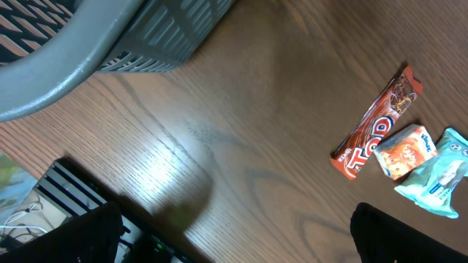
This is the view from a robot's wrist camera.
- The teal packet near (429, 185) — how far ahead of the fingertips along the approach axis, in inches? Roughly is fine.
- Approx. 8 in
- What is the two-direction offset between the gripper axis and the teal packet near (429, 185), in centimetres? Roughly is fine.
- 28 cm to the right, 14 cm down
